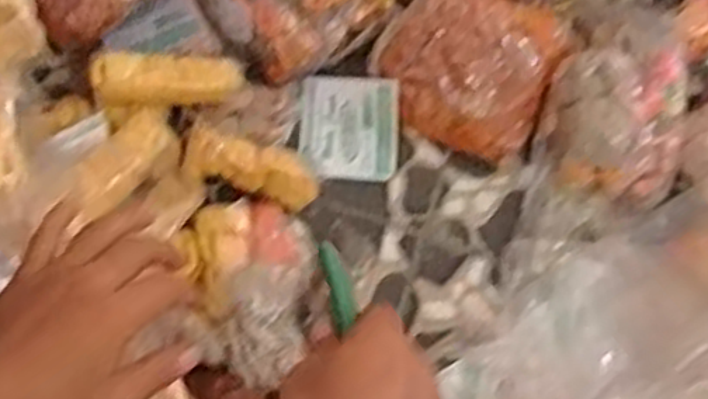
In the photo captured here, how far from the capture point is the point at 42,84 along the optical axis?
0.888 m

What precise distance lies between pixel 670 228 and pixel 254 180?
382 millimetres

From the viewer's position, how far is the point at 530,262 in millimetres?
917

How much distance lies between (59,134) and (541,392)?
469 millimetres

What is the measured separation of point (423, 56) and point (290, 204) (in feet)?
0.608

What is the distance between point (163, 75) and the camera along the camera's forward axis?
0.850 metres

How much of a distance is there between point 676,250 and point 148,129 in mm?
489

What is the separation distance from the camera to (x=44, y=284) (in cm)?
50.7

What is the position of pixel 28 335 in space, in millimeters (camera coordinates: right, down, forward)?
(-169, 70, 487)

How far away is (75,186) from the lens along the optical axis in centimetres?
79.9

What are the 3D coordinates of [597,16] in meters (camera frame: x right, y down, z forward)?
(0.231, -0.177, 0.948)

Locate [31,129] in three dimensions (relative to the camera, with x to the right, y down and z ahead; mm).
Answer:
(-286, -62, 826)

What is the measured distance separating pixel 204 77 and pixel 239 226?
0.140m

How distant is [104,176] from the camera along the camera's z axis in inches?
31.88

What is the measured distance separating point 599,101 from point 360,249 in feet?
0.821

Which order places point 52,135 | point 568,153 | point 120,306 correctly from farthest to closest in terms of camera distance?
point 568,153, point 52,135, point 120,306

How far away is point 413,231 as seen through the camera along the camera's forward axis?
922 mm

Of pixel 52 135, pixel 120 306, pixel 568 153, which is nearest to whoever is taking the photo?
pixel 120 306

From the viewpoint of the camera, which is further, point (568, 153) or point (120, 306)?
point (568, 153)

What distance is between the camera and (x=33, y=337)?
48.6 cm

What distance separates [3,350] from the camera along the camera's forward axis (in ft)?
1.584
